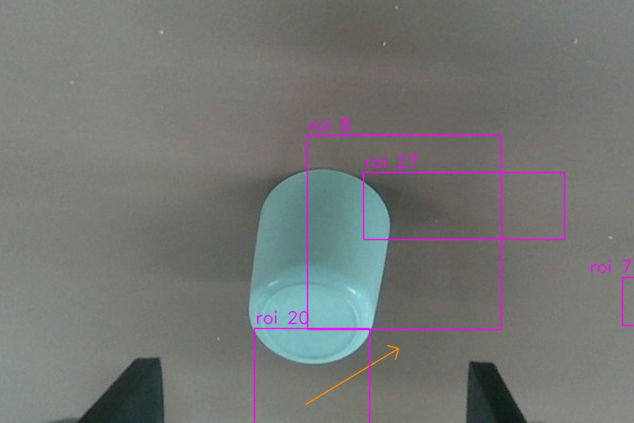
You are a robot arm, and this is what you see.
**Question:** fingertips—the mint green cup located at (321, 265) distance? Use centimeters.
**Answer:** roughly 6.6 cm

